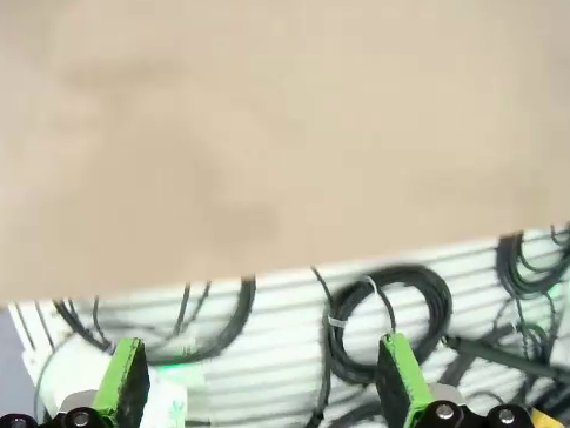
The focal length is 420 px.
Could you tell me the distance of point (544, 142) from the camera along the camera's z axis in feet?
1.131

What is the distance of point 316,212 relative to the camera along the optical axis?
0.323 meters

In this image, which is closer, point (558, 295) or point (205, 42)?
point (205, 42)

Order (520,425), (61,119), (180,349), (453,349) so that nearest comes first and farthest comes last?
(520,425)
(61,119)
(180,349)
(453,349)

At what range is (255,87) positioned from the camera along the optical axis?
0.941 ft

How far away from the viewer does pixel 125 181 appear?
289mm

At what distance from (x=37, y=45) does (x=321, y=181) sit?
0.233 meters

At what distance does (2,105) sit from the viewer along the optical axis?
253 mm

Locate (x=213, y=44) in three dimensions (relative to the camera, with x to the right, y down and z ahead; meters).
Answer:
(-0.048, -0.117, 0.273)

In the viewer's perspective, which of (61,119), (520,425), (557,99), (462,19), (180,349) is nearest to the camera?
(520,425)

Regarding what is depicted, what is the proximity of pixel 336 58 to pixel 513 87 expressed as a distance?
0.164 meters

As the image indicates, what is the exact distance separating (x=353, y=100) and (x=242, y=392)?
0.414m

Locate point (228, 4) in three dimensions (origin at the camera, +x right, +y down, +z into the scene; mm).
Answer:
(-37, -145, 266)

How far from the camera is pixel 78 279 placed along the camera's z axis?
0.998 feet

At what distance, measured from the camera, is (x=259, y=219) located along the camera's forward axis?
0.316 m

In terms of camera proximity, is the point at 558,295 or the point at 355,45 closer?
the point at 355,45

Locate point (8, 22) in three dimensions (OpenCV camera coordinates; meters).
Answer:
(-0.194, -0.142, 0.236)

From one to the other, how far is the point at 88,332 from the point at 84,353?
1.44 inches

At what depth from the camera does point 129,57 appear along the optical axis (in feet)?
0.866

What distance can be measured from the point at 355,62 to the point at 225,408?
0.473 meters

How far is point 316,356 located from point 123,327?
25.2cm

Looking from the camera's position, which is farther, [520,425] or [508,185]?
[508,185]

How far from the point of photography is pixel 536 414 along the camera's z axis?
2.124 ft
